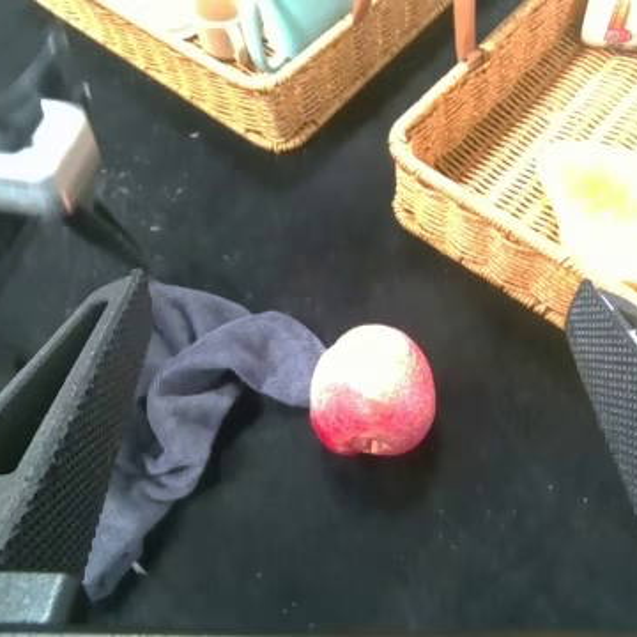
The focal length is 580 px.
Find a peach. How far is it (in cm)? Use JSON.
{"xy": [374, 381], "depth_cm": 29.0}
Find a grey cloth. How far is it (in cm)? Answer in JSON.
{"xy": [223, 347], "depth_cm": 34.3}
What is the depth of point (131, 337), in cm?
11.6
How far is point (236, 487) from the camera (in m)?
0.34
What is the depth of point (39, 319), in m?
0.41
